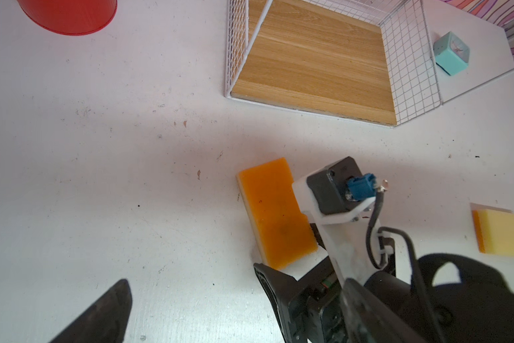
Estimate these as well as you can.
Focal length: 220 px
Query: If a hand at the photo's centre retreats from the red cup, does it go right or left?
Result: right
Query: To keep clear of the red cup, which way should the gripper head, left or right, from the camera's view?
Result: right
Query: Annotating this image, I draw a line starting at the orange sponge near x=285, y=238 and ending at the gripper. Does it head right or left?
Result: left
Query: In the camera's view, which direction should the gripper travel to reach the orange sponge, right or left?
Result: right
